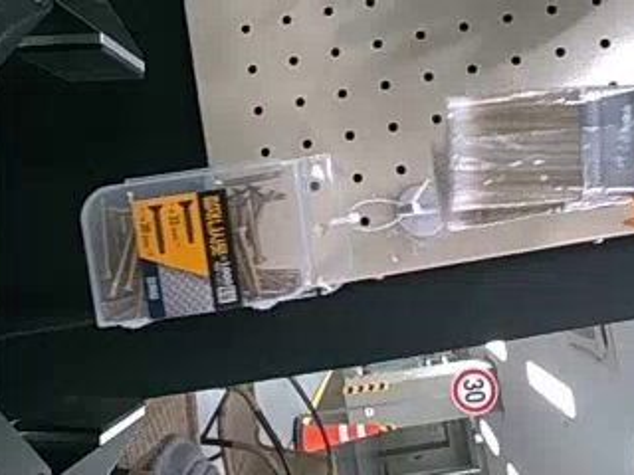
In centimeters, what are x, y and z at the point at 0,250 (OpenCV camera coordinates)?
(-22.2, 0.9, 32.1)

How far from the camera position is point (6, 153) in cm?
32.1

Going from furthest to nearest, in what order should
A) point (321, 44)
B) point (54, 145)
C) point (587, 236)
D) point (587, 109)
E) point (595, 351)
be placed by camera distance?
1. point (595, 351)
2. point (54, 145)
3. point (321, 44)
4. point (587, 236)
5. point (587, 109)

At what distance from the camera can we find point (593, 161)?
0.178 metres

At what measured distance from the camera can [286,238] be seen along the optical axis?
0.649 feet

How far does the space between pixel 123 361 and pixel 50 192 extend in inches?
5.14

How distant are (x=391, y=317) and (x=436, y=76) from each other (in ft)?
0.556

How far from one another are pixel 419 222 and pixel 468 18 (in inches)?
5.53

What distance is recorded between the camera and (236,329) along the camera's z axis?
317 mm

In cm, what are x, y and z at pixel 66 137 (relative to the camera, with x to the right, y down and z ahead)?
(-17.5, -7.1, 31.6)

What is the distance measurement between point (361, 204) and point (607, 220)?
0.524 ft

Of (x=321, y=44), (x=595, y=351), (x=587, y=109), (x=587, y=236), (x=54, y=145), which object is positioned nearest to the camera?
(x=587, y=109)

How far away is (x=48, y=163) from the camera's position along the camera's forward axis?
0.318 meters

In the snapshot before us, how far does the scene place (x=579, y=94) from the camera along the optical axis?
17.6 cm

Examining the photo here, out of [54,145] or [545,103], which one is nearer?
[545,103]

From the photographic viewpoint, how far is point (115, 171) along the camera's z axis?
0.313 metres

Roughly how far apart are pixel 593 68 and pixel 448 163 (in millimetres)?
166

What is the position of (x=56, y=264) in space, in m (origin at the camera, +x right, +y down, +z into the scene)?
(-0.182, 0.019, 0.317)

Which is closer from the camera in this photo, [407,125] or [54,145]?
[407,125]

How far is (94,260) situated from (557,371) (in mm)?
4187

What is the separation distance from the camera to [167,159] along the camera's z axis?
30.9 centimetres

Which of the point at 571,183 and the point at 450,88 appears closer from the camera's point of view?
the point at 571,183

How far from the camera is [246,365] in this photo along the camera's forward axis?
31.7 centimetres
